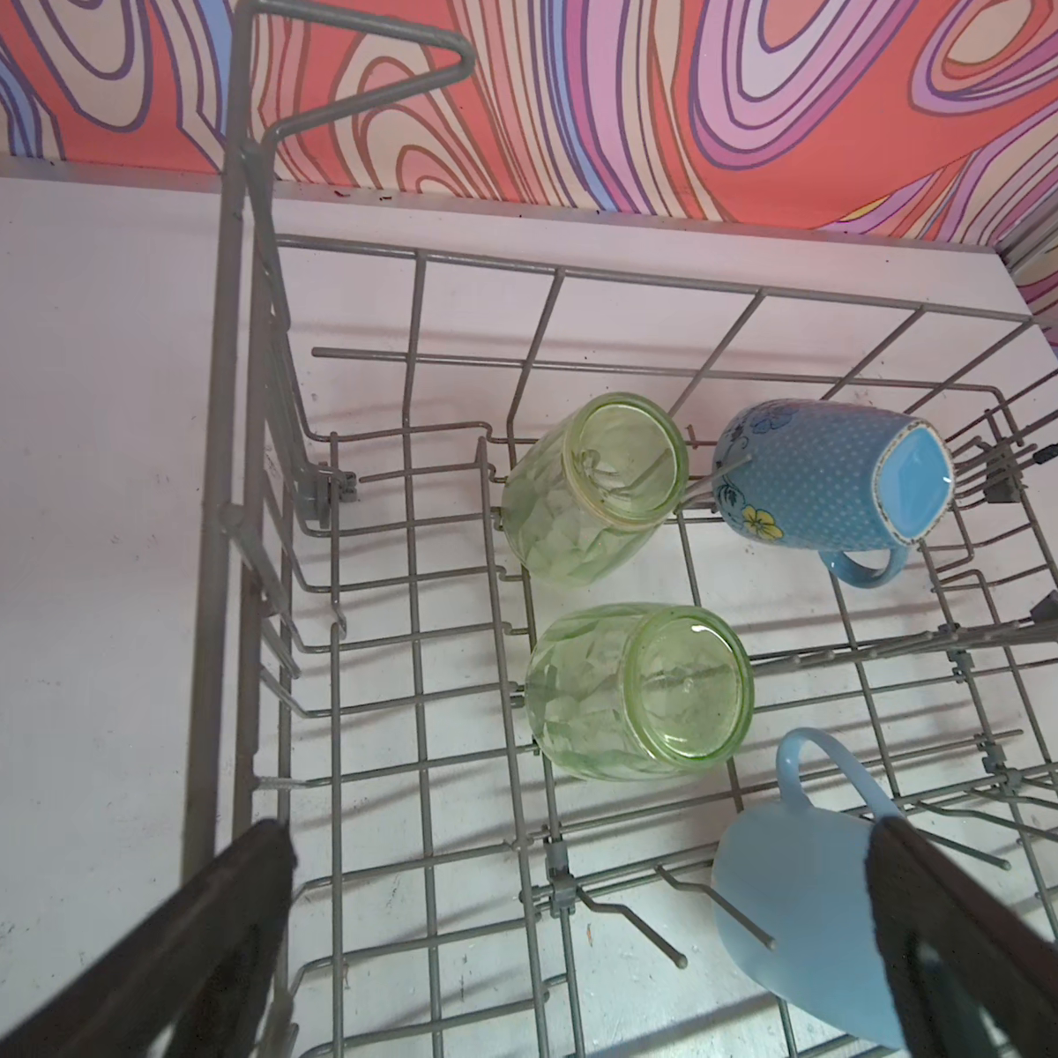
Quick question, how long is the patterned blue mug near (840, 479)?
It comes to about 0.116 m.
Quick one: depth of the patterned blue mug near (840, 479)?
Somewhere near 0.279 m.
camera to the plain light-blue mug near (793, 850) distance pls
About 0.272 m.
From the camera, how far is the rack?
0.358 m.
